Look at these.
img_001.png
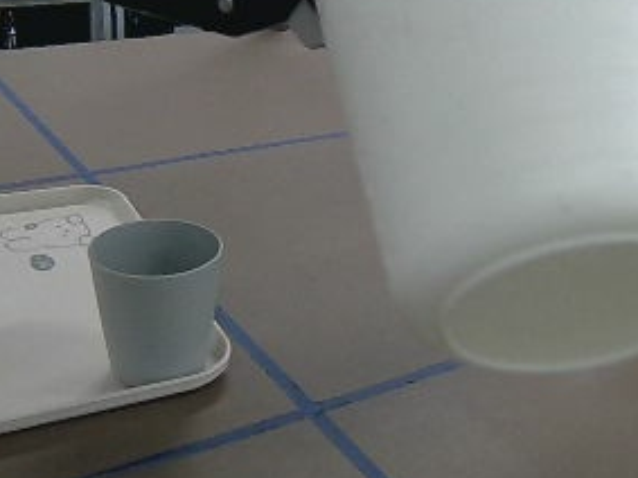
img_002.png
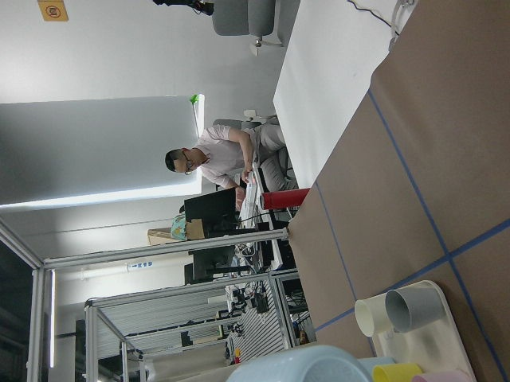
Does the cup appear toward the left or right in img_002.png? right
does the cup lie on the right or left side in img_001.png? left
